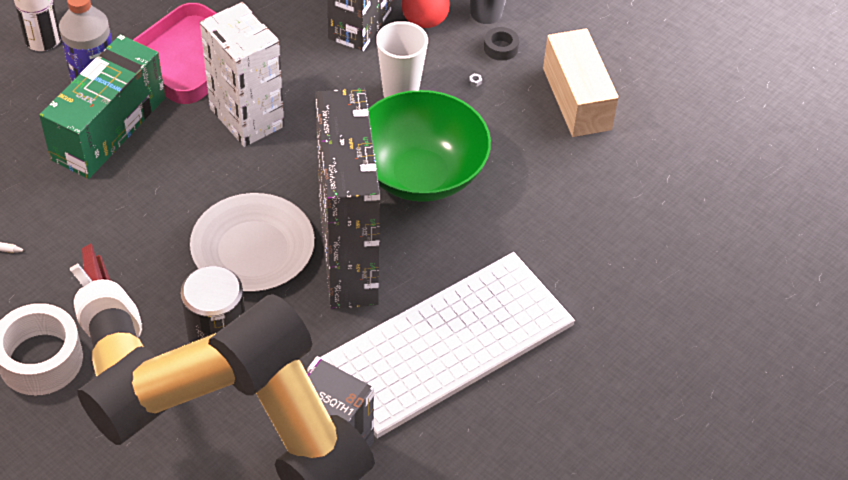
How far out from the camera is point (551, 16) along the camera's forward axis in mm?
2264

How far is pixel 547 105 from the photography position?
2152 mm

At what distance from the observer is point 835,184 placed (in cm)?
207.8

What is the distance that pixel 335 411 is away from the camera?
1684 millimetres

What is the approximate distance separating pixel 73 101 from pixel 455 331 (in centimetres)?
59.9

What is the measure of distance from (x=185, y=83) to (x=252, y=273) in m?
0.357

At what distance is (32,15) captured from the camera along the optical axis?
2123mm

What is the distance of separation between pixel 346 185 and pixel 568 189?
16.40 inches

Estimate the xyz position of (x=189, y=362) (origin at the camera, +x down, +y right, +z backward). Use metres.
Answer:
(0.122, -0.234, -1.501)

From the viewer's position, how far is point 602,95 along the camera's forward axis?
6.803 feet

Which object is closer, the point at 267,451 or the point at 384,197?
the point at 267,451

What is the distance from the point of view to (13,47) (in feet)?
7.177

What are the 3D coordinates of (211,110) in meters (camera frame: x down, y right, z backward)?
(-0.183, -0.301, -2.125)

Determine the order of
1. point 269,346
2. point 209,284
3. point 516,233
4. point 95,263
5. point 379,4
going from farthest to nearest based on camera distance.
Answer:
point 379,4
point 516,233
point 209,284
point 95,263
point 269,346

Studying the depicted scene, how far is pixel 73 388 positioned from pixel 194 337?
0.162m

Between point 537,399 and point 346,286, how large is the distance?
0.909 ft

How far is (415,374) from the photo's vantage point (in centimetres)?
184.9

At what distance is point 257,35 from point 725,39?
0.722 m

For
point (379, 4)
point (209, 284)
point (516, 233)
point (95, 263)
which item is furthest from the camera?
point (379, 4)

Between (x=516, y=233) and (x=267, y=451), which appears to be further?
(x=516, y=233)

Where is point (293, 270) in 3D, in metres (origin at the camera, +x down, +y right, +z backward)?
(0.039, -0.168, -1.936)

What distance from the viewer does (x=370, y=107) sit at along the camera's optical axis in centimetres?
204.9
